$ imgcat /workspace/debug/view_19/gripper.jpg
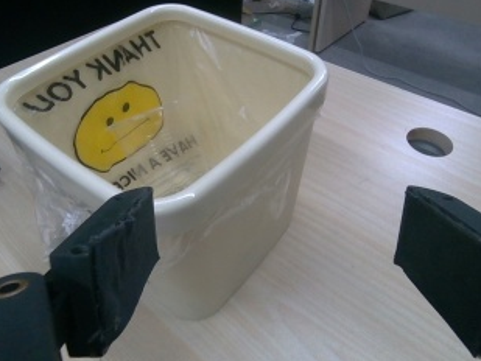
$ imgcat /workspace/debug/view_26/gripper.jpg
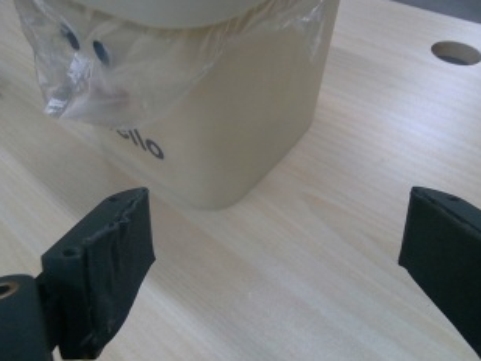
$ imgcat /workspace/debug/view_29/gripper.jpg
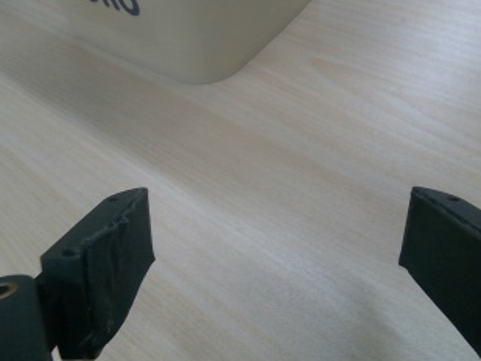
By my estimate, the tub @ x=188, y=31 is 0.168 m from the camera.
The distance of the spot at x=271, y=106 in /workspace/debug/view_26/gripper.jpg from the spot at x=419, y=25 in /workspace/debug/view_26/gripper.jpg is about 0.308 m.
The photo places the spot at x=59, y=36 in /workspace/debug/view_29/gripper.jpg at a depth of 0.240 m.
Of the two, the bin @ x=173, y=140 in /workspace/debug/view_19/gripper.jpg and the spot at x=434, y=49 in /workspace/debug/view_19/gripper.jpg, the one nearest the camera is the bin @ x=173, y=140 in /workspace/debug/view_19/gripper.jpg.
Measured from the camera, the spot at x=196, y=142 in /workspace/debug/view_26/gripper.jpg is 0.180 m away.
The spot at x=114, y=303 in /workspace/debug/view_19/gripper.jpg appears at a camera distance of 0.071 m.
